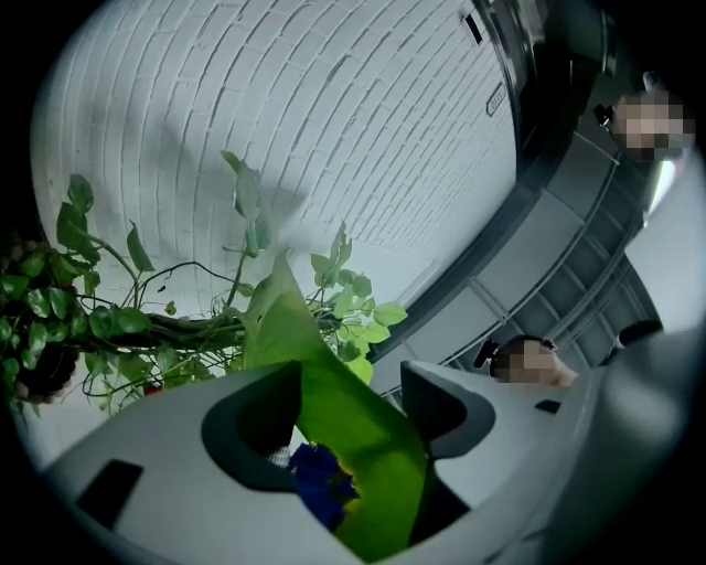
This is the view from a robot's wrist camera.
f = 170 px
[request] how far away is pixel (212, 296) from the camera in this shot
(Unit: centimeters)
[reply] Roughly 67.7 centimeters.
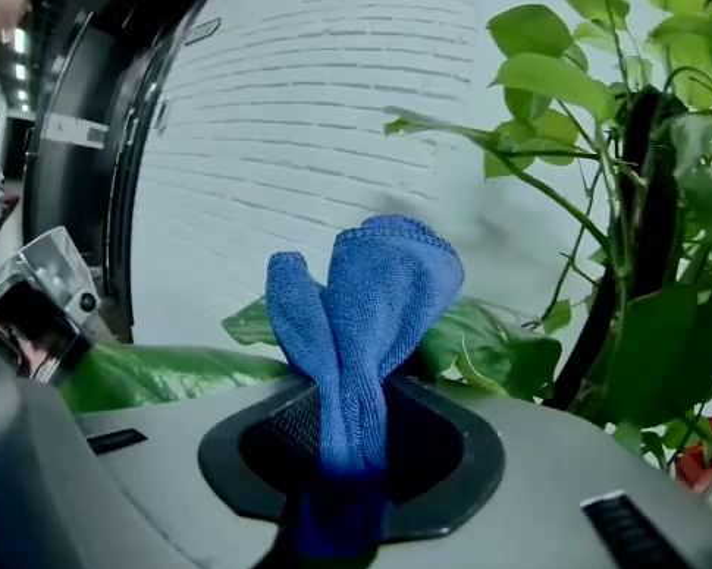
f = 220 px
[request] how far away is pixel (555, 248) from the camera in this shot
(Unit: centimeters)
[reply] Roughly 43.0 centimeters.
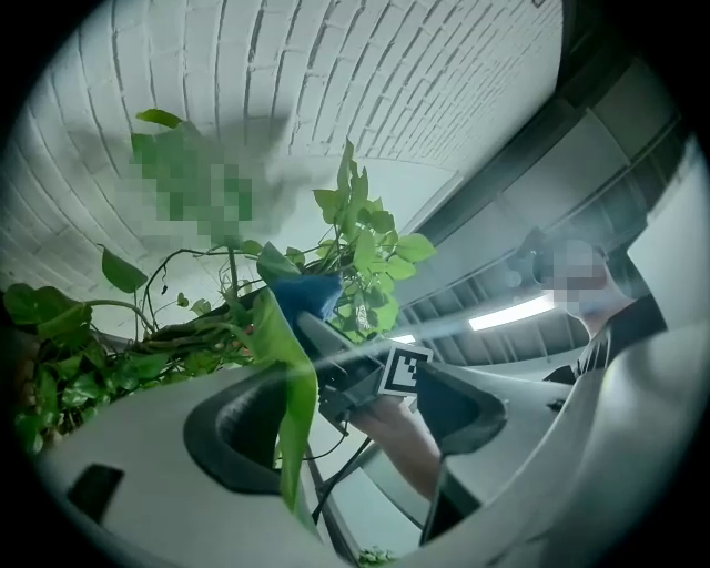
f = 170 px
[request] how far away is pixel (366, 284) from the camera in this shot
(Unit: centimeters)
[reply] Roughly 61.0 centimeters.
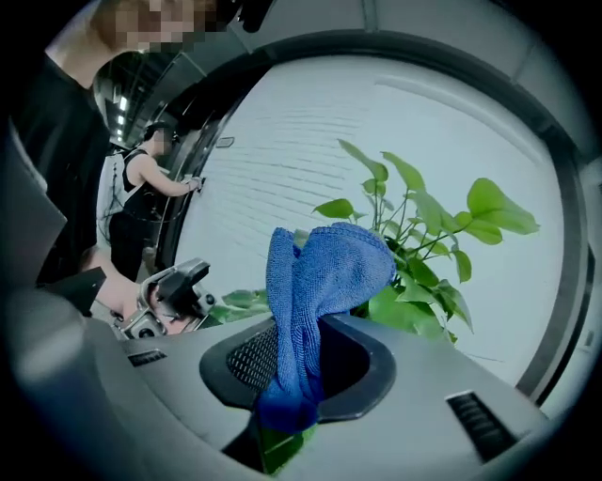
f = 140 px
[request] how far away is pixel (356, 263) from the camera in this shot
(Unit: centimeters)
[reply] Roughly 9.7 centimeters.
